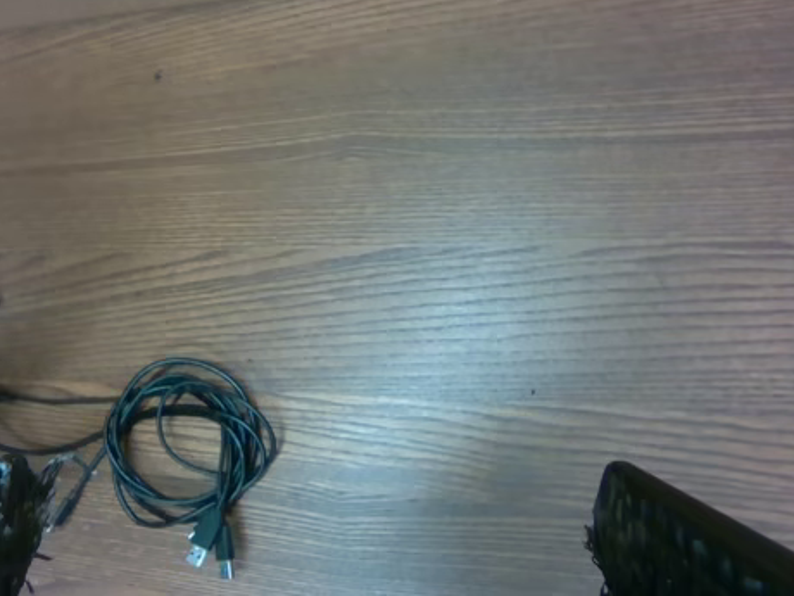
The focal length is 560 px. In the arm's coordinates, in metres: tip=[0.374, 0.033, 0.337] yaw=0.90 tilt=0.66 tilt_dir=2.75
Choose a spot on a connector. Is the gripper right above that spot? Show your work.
Connector: pixel (225, 550)
Spot straight below the gripper: (424, 418)
Gap right in the image ≈ -0.148 m
Gap up in the image ≈ -0.096 m
Image right, in the arm's axes = (cos(yaw), sin(yaw)) = (cos(0.90), sin(0.90)) = (0.622, 0.783)
Image up, in the arm's axes = (-sin(yaw), cos(yaw)) = (-0.783, 0.622)
Move = gap right · image right + gap up · image up = -0.148 · (0.622, 0.783) + (-0.096) · (-0.783, 0.622) = (-0.017, -0.176) m
Target = tip + move = (0.374, 0.033) + (-0.017, -0.176) = (0.357, -0.143) m
Length of the move = √((-0.017)² + (-0.176)²) = 0.177 m
Lined up (within 0.02 m)? 0.177 ≥ 0.02, so no
